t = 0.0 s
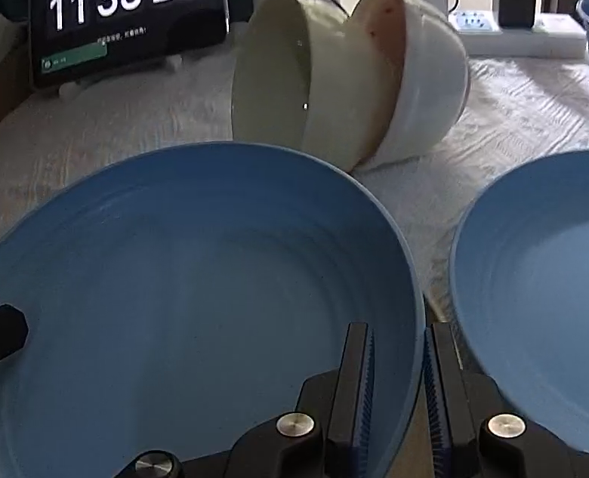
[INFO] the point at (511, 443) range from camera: 6.9 centimeters.
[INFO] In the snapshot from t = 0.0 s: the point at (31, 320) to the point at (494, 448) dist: 19.6 centimeters.
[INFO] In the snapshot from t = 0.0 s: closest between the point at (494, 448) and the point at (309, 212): The point at (494, 448).
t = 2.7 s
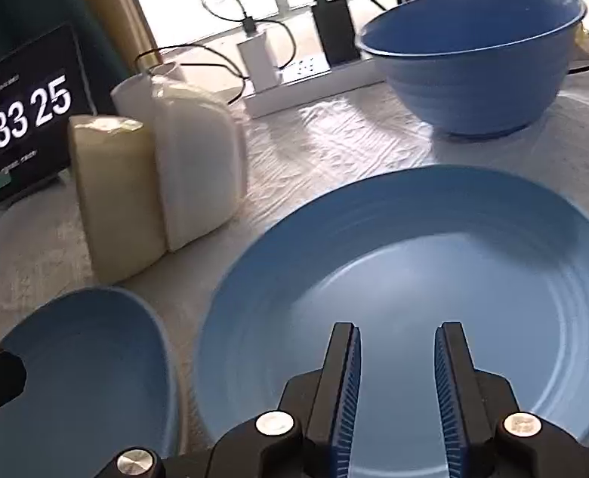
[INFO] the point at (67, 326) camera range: 26.6 centimeters.
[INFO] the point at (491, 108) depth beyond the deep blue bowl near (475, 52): 3.7 centimeters.
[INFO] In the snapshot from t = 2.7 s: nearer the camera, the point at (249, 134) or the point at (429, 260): The point at (429, 260).
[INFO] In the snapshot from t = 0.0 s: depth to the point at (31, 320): 18.9 centimeters.
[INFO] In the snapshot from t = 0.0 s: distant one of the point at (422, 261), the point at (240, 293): The point at (422, 261).
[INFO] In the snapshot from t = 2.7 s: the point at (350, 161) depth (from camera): 34.5 centimeters.
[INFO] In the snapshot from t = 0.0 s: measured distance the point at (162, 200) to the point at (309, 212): 7.6 centimeters.
